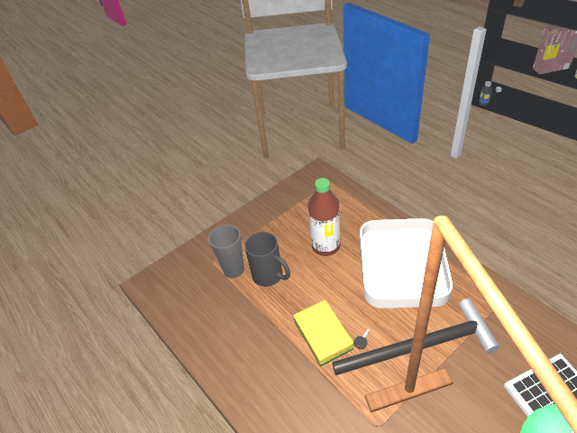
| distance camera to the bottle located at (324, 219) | 103 cm |
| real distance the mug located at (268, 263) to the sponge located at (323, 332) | 18 cm |
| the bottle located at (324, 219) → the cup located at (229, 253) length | 21 cm |
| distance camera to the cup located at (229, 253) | 103 cm |
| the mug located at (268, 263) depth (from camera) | 102 cm |
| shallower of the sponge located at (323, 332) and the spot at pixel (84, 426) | The sponge located at (323, 332) |
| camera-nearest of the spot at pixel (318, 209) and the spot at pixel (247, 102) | The spot at pixel (318, 209) |
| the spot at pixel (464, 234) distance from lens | 199 cm |
